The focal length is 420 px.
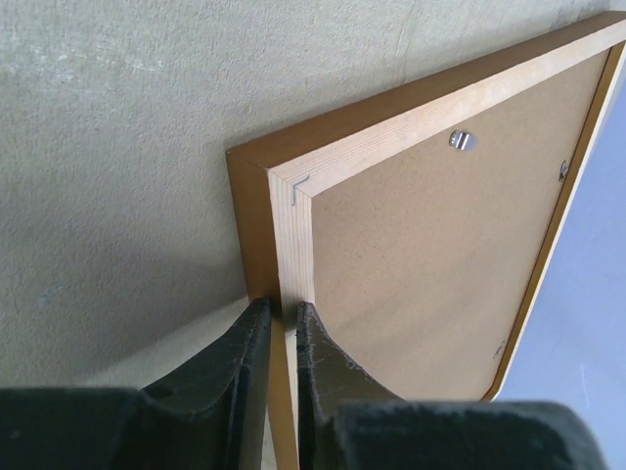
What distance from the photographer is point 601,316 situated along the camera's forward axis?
1.770ft

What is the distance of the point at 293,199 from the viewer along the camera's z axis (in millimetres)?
123

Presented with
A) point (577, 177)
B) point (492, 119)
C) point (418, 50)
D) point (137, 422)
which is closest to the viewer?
point (137, 422)

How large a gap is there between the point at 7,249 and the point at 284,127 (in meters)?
0.082

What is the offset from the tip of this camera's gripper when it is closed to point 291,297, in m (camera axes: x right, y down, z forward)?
(0.003, -0.005, -0.007)

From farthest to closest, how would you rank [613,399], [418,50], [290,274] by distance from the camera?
[613,399] > [418,50] > [290,274]

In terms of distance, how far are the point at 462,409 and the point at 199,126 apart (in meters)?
0.102

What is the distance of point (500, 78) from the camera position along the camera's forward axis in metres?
0.184

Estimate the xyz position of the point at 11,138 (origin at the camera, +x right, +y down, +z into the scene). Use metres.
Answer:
(-0.063, -0.020, 0.085)

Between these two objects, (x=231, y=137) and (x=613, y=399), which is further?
(x=613, y=399)

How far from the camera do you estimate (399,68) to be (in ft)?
0.541

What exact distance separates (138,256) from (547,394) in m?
0.662

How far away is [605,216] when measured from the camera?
518 millimetres

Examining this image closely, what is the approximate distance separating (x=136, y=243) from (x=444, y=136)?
13.7 centimetres

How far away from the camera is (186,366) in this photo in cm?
8.6

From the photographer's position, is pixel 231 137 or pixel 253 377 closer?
pixel 253 377

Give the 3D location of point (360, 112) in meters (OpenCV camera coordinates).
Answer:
(0.016, -0.042, 0.146)

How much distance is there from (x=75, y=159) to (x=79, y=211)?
0.042ft

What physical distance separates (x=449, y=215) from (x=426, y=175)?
0.042m

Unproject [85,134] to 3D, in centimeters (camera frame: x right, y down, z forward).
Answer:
(-5.2, -2.3, 9.5)

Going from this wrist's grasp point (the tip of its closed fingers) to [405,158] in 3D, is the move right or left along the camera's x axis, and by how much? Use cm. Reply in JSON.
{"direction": "right", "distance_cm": 4.8}

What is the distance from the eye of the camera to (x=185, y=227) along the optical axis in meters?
0.124

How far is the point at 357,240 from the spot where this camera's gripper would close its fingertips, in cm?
4.4

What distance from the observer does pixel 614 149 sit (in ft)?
1.635

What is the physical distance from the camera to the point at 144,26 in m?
0.095

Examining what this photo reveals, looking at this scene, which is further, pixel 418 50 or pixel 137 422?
pixel 418 50

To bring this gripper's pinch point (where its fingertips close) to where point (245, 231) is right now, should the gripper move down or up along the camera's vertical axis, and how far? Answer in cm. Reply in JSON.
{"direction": "up", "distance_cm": 2.7}
